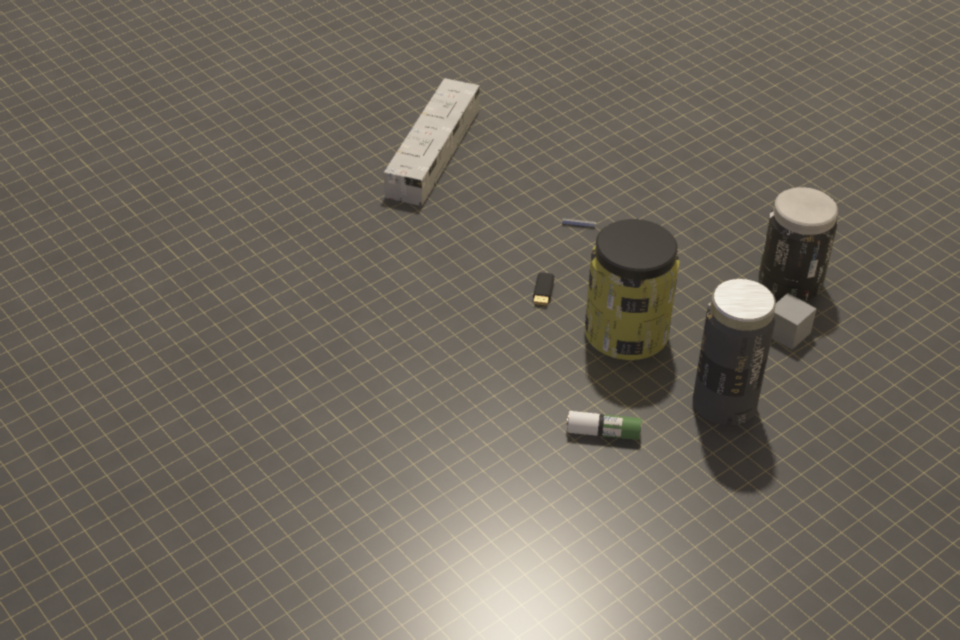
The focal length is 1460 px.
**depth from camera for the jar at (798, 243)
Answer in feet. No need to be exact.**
I'd estimate 5ft.

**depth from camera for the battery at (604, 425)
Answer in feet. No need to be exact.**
I'd estimate 5ft.

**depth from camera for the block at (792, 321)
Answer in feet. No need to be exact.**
I'd estimate 5ft.

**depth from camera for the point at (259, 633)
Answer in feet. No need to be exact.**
I'd estimate 4ft.

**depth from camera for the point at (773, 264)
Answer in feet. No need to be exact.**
I'd estimate 5ft.

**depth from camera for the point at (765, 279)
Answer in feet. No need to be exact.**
I'd estimate 5ft.

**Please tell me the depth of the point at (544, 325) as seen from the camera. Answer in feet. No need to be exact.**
Roughly 5ft from the viewpoint.

